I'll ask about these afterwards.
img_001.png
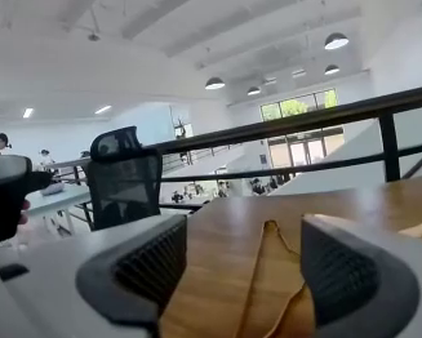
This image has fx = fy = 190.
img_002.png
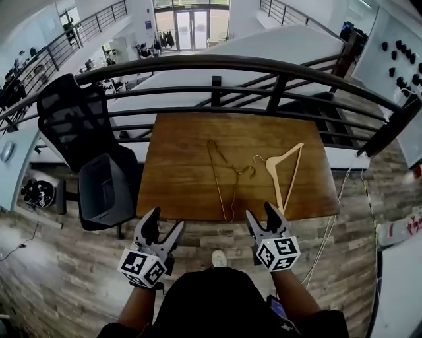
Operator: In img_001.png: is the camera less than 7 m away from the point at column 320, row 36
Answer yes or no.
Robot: yes
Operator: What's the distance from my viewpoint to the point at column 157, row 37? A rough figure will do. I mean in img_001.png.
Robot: about 4.0 m
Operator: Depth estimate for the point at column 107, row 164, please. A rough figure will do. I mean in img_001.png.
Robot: about 1.1 m
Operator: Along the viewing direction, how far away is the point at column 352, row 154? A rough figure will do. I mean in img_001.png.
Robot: about 1.8 m
